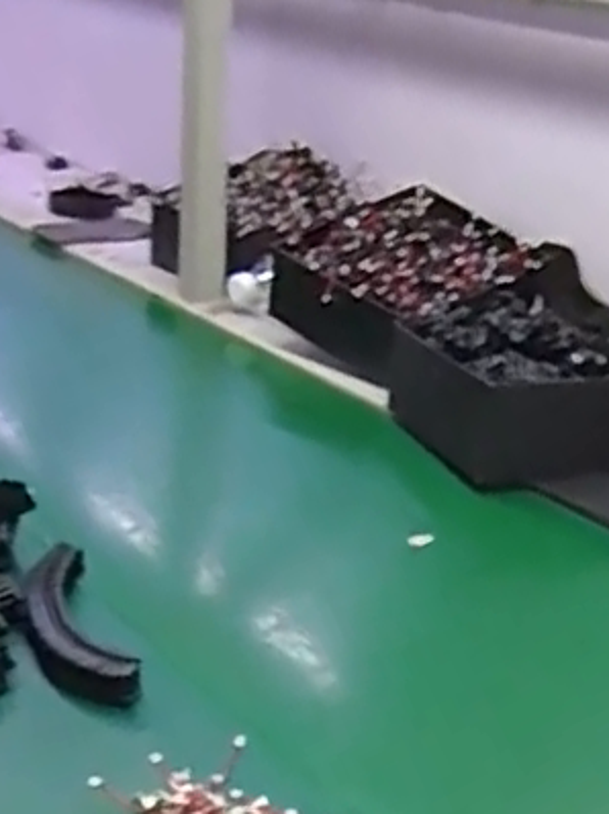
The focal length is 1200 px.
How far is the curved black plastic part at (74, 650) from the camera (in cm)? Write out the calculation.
Edge pixels: (43, 555), (124, 708)
Physical size ~ 10.6 cm
Apparent size = sqrt((124 - 43)**2 + (708 - 555)**2) = 173 px
Distance = focal length * physical size / apparent size = 1200 * 10.6 / 173 = 73.5 cm
